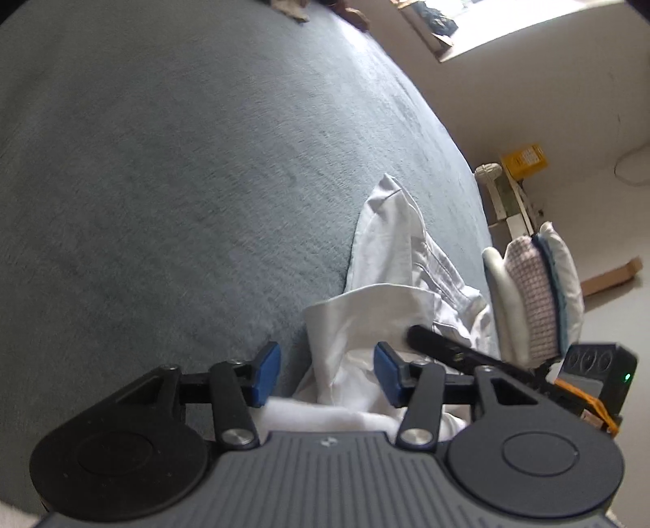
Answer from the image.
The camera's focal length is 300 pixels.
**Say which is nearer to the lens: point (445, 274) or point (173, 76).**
Point (173, 76).

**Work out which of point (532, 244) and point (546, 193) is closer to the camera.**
Point (532, 244).

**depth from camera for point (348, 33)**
~508 mm.

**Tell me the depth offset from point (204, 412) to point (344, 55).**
~282 mm.

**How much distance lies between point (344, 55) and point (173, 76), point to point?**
~379 mm.

